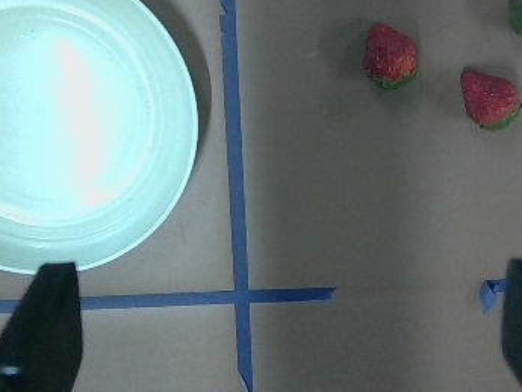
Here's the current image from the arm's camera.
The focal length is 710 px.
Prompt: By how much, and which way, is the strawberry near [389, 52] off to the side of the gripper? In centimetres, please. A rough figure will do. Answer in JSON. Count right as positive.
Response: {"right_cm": 7}

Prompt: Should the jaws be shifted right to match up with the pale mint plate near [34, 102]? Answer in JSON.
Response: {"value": false}

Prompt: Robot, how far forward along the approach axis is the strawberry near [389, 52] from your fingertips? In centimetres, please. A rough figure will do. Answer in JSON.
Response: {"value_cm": 26}

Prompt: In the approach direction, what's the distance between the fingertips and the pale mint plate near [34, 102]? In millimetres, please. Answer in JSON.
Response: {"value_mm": 275}

